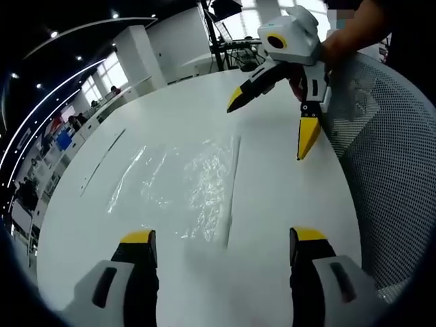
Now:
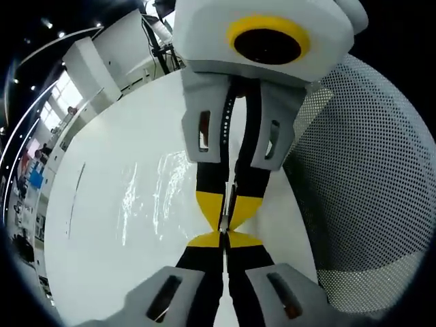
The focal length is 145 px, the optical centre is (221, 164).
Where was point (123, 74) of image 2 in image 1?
[173, 67]
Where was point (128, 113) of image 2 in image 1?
[181, 95]
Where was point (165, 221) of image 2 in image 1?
[211, 190]
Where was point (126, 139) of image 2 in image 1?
[178, 114]
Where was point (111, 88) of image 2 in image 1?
[158, 79]
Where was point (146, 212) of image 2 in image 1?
[189, 178]
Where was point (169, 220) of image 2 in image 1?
[217, 189]
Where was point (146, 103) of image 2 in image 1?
[203, 90]
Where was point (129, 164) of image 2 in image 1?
[178, 134]
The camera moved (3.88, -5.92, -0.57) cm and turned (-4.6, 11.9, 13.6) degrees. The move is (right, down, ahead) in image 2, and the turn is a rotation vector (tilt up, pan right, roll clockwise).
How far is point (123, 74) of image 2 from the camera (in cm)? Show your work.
Same point in image 1: (173, 67)
Lens distortion: too large to triangulate
Depth by eye ≈ 292.7 cm
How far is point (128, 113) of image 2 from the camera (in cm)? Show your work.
Same point in image 1: (181, 95)
Lens distortion: too large to triangulate
Depth by eye ≈ 44.8 cm
